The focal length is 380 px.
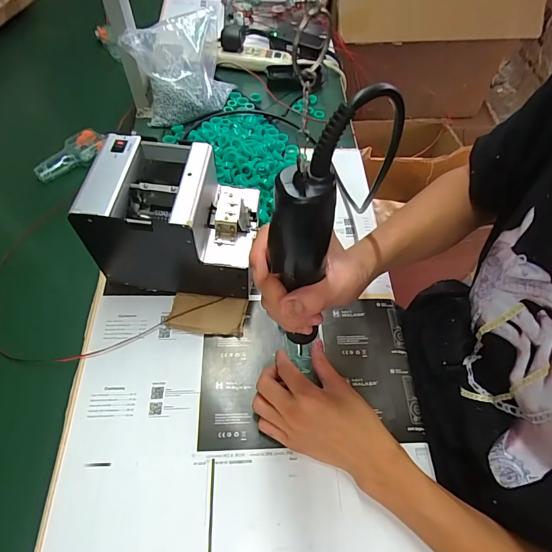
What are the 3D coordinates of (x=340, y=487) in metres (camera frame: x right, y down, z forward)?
(0.068, 0.221, 0.394)

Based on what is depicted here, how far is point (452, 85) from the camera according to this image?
1150 mm

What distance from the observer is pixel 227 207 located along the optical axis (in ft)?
1.44

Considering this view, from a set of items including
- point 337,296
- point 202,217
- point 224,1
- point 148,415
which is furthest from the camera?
point 224,1

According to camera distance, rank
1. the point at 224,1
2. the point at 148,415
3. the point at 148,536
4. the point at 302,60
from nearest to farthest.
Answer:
1. the point at 148,536
2. the point at 148,415
3. the point at 302,60
4. the point at 224,1

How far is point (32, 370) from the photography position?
45.3 cm

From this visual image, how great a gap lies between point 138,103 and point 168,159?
0.31 m

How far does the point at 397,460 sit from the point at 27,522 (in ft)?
1.23

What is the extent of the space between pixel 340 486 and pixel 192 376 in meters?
0.20

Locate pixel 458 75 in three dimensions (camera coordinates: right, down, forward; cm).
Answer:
(54.7, -60.1, 113.3)

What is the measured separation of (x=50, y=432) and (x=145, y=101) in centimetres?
55.0

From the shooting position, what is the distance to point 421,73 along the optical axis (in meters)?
1.07

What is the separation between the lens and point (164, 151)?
17.37 inches

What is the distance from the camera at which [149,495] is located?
1.246ft

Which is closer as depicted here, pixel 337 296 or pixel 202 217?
pixel 337 296

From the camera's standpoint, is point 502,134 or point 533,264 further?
point 502,134

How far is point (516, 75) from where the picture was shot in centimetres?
136.8

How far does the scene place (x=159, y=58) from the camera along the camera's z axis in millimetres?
602

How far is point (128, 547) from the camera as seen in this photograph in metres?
0.36

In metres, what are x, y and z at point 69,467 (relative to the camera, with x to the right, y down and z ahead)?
(-0.209, 0.194, 0.382)

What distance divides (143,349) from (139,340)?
0.01 metres

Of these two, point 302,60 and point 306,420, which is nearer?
point 306,420

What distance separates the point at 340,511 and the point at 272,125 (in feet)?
1.98
